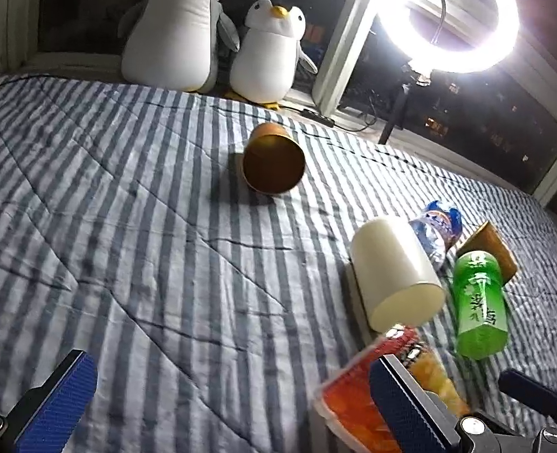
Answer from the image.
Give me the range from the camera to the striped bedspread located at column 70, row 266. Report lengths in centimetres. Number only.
23.3
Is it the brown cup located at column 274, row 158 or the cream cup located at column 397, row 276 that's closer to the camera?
cream cup
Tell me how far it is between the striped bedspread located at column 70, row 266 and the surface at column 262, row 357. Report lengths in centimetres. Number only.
17.3
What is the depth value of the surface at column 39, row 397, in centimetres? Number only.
6.4
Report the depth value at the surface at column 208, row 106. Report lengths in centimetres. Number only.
51.8
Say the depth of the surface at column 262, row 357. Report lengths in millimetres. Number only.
238
